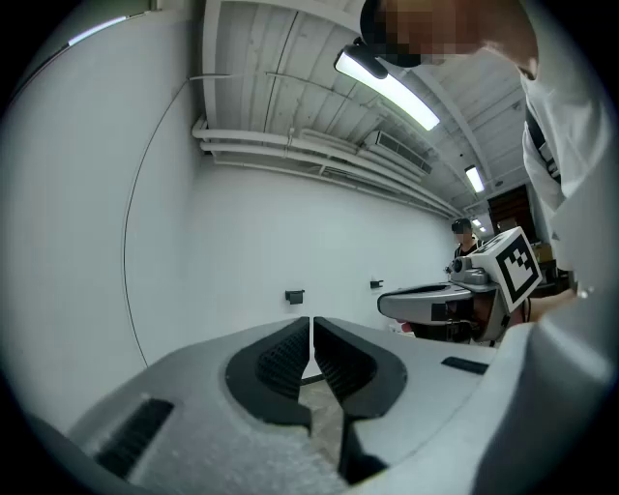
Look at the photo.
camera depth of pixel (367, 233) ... 1956 mm
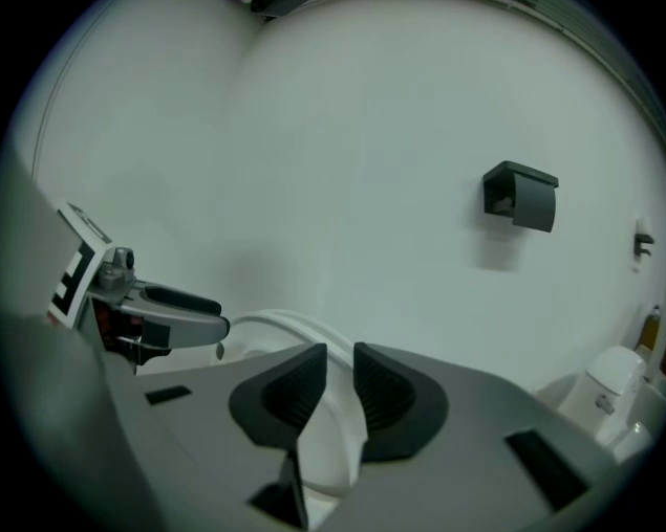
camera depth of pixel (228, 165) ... 531 mm
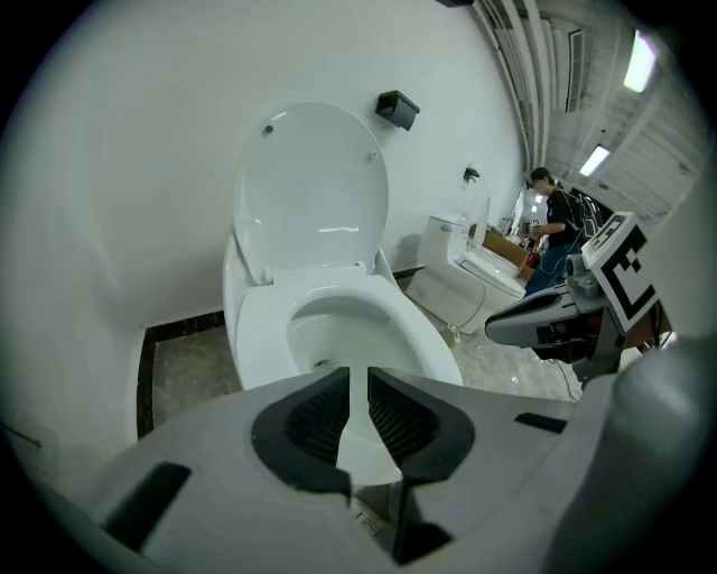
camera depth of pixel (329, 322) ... 443 mm
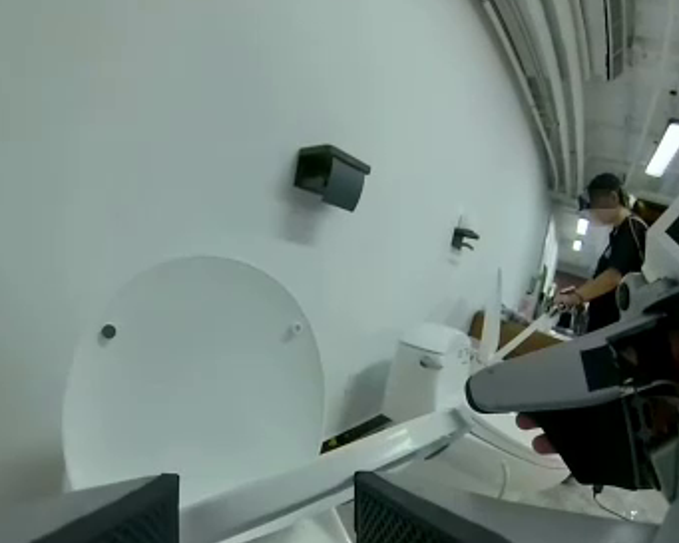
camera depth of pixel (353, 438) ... 1316 mm
